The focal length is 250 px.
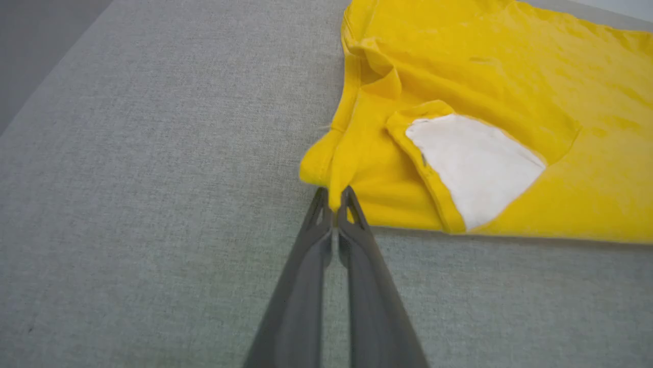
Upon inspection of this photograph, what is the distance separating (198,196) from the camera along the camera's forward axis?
147 mm

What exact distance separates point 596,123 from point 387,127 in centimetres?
15.1

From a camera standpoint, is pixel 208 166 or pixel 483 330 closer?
pixel 483 330

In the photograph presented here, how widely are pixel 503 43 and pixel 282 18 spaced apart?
0.188m

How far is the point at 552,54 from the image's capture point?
19.5 cm

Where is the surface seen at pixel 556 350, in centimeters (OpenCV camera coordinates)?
(12.3, 9.4, 12.3)

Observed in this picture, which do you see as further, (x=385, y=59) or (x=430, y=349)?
(x=385, y=59)

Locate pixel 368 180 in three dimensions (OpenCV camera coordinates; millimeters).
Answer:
(22, 3, 124)

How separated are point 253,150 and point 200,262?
7.3 centimetres

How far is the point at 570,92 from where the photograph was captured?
17.4cm

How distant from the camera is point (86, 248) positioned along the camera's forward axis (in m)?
0.133

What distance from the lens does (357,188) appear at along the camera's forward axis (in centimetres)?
12.1

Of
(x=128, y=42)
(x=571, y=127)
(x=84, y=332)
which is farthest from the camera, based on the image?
(x=128, y=42)

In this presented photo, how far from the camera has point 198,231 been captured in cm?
13.8

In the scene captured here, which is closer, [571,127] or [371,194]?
[371,194]

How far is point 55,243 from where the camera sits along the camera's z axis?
0.134 m

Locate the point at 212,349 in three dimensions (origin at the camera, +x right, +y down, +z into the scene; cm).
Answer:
(-5.5, 8.5, 11.7)

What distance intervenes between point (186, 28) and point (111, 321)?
0.226 m

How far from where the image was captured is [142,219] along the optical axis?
0.140 metres

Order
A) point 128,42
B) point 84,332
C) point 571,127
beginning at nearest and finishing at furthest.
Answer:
1. point 84,332
2. point 571,127
3. point 128,42

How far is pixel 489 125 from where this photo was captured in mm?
149

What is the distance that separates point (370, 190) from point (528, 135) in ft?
0.357

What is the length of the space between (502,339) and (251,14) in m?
0.301
